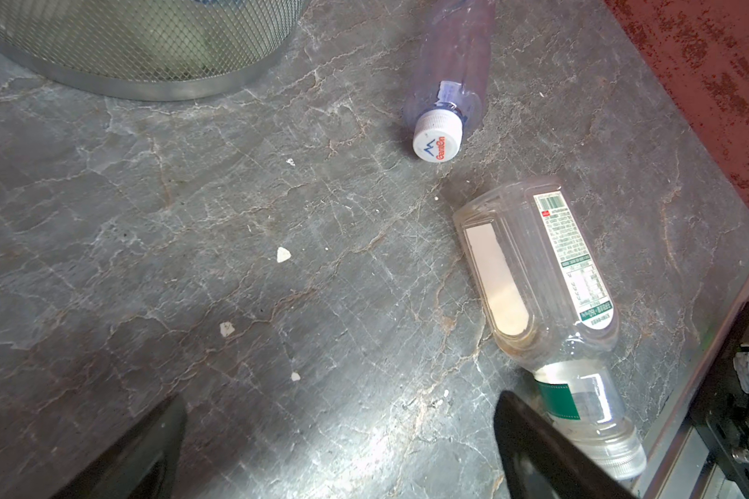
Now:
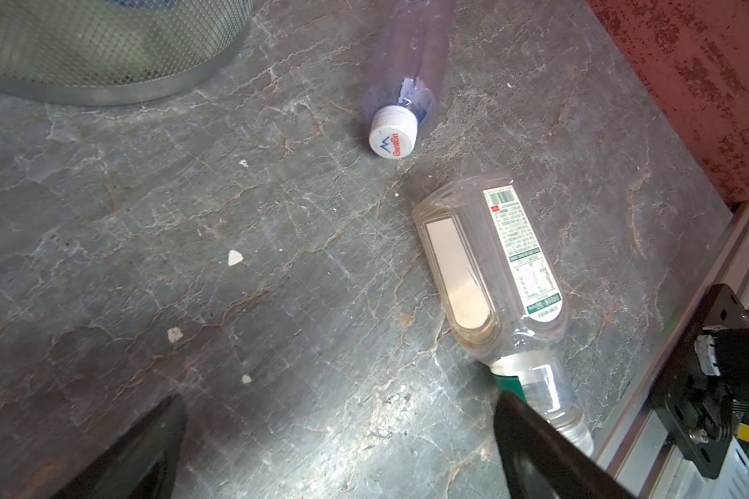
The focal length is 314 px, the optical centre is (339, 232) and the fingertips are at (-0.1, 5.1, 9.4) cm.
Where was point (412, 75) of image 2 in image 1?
[459, 80]
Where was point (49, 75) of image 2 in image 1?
[114, 68]
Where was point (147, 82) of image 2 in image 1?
[204, 79]
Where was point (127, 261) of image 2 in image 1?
[181, 254]
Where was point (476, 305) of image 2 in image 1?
[516, 312]
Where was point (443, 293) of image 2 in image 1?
[483, 298]
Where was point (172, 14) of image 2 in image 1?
[239, 12]
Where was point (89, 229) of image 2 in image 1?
[145, 221]
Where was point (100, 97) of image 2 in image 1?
[158, 93]
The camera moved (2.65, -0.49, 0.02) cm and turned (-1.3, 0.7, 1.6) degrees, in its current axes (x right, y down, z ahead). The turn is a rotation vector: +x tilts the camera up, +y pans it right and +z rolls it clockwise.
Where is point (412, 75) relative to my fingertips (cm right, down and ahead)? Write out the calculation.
Match in image 1: (459, 80)
Lens distortion: small
With the camera's turn undone = (459, 80) rotated by (1.3, -0.7, -1.6) degrees = (452, 69)
Shift in x = 452 - 412 = 40 px
Pixels from centre = 452 - 339 = 113 px
Depth = (focal length * move right - pixels from centre * move ahead) / shift = (314 * 2.65 - 113 * 0.02) / 40 = (832.1 - 2.26) / 40 = 829.84 / 40 = 20.7 cm
Right of the camera ~ 4.8 cm
Down from the camera ~ -9.7 cm
Offset = (right, down, depth) - fingertips = (4.8, -9.7, 20.7) - (-0.1, 5.1, 9.4) = (4.9, -14.8, 11.3) cm
Between the fingers? no
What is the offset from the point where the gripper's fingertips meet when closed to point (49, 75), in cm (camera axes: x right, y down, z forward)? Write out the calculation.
Match in image 1: (114, 68)
Lens distortion: small
With the camera's turn undone = (114, 68) rotated by (1.3, -0.7, -1.6) degrees = (101, 64)
Shift in x = 101 - 49 = 52 px
Pixels from centre = 101 - 339 = -238 px
Depth = (focal length * move right - pixels from centre * move ahead) / shift = (314 * 2.65 - (-238) * 0.02) / 52 = (832.1 - (-4.76)) / 52 = 836.86 / 52 = 16.1 cm
Right of the camera ~ -14.9 cm
Down from the camera ~ -7.6 cm
Offset = (right, down, depth) - fingertips = (-14.9, -7.6, 16.1) - (-0.1, 5.1, 9.4) = (-14.8, -12.7, 6.7) cm
Between the fingers? no
